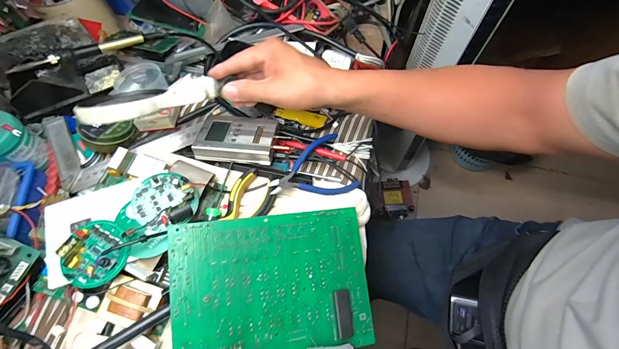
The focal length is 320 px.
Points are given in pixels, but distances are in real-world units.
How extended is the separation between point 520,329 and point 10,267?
560 millimetres

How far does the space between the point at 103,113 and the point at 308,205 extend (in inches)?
10.04

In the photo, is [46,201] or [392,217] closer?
[46,201]

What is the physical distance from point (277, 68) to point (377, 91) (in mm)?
112

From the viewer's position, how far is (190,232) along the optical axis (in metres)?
0.35

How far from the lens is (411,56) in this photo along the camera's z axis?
764mm

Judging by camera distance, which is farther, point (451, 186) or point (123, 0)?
point (451, 186)

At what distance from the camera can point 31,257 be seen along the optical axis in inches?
14.24

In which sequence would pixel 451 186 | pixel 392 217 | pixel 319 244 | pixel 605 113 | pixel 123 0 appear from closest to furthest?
1. pixel 605 113
2. pixel 319 244
3. pixel 123 0
4. pixel 392 217
5. pixel 451 186

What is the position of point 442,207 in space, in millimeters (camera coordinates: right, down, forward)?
(489, 121, 1177)

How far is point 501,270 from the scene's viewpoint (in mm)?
405

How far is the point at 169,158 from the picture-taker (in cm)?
43.2

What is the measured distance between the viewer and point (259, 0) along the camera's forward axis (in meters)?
0.50

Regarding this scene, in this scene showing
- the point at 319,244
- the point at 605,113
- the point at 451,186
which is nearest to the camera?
the point at 605,113

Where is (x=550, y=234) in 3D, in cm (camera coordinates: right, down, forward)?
(31.7, 7.8, 42.3)

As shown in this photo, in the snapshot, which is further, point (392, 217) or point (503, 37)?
point (503, 37)

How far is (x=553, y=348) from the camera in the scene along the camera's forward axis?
12.20 inches

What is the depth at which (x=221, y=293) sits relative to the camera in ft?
1.13

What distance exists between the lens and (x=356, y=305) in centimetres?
38.0

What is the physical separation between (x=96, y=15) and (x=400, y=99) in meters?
0.48

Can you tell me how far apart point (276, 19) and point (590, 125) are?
0.42 m

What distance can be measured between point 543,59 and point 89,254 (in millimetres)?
1438

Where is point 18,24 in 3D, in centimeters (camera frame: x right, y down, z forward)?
(-45.9, -23.6, 50.7)
